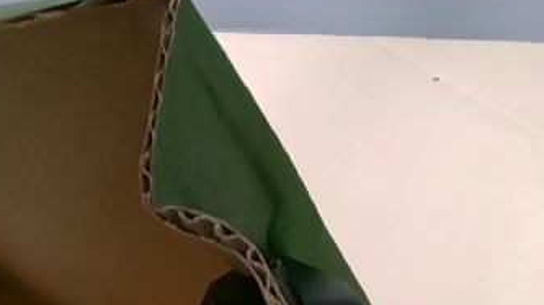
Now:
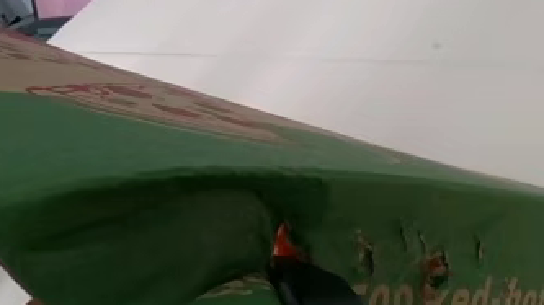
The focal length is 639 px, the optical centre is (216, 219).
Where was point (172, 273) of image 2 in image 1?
on the gripper
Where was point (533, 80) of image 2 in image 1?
out of view
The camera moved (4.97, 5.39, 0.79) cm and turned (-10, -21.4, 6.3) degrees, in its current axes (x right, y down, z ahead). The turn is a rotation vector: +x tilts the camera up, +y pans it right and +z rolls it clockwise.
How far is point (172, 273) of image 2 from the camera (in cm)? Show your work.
Match in image 1: it moves with the camera, so can't triangulate
Depth by eye ≈ 6.9 cm
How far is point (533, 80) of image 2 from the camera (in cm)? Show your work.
Match in image 1: out of view, so can't triangulate
Depth by eye ≈ 31.0 cm
